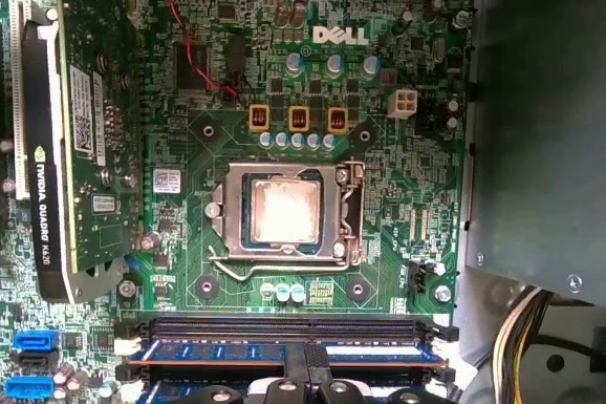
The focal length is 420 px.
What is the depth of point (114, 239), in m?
0.162
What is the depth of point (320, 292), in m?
0.207
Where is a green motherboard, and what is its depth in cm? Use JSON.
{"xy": [262, 150], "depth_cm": 19.9}
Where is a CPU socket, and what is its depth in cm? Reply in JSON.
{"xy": [289, 213], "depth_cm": 19.8}
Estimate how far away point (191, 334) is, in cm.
19.9
